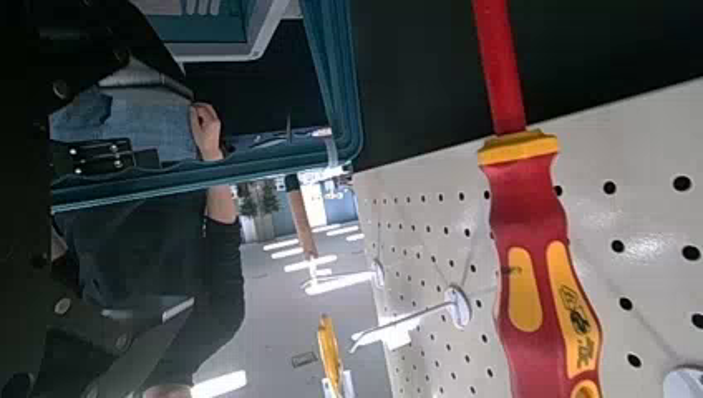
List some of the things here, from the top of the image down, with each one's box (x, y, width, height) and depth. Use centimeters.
1. red yellow screwdriver: [473, 0, 131, 398], 10.7 cm
2. white pegboard: [355, 80, 348, 318], 16.3 cm

